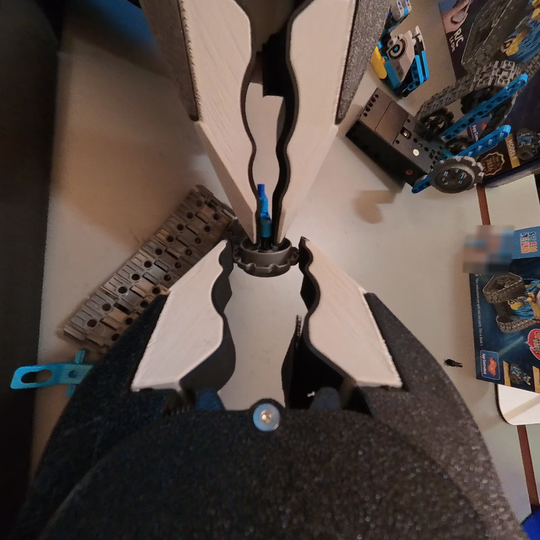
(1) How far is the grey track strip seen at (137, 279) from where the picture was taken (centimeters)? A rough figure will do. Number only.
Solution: 16
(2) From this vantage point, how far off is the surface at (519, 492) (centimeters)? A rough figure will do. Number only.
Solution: 29
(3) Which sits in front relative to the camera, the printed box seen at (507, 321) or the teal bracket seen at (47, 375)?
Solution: teal bracket
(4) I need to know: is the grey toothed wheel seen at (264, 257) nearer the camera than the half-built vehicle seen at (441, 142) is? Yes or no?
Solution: yes
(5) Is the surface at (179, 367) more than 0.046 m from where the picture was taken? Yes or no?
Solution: yes
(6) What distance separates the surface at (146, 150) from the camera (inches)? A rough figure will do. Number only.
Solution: 7
